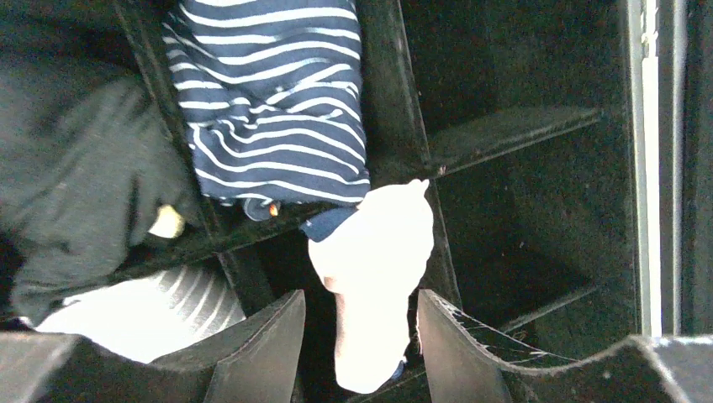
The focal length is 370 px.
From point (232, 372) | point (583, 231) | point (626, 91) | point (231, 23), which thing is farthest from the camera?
point (583, 231)

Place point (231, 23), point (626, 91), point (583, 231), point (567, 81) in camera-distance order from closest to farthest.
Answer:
point (231, 23), point (626, 91), point (567, 81), point (583, 231)

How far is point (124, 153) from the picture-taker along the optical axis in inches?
4.15

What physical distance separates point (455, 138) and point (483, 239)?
0.083 metres

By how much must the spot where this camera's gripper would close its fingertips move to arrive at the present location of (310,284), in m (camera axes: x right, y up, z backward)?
(-0.025, -0.004, -0.042)

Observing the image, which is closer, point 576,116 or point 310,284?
point 576,116

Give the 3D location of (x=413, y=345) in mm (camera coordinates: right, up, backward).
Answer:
(23, -64, -166)

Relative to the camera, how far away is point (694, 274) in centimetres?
14.9

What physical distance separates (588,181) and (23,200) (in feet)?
0.691

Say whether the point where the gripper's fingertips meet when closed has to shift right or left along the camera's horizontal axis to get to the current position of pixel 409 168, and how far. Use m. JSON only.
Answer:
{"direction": "right", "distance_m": 0.019}

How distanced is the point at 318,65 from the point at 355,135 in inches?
1.03

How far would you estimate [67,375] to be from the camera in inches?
1.26

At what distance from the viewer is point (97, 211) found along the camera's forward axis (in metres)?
0.102

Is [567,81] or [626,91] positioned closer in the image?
[626,91]

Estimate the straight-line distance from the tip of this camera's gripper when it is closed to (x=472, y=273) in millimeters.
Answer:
94

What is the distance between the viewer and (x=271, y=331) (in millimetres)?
92

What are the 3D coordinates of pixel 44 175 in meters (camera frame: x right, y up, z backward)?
(-0.098, 0.010, -0.111)

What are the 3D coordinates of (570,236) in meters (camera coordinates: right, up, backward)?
(0.106, -0.015, -0.185)

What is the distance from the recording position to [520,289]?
0.190 meters

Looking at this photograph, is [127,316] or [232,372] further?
[127,316]

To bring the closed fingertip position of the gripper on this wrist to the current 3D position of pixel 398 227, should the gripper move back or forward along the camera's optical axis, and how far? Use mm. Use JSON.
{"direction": "back", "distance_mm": 19}

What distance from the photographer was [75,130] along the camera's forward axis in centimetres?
11.4

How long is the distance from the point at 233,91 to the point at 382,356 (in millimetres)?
116

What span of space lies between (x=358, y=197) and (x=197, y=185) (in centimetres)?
5.0

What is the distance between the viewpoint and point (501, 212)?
21.6cm

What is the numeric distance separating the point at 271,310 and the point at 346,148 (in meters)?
0.056

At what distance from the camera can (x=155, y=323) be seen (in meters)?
0.123
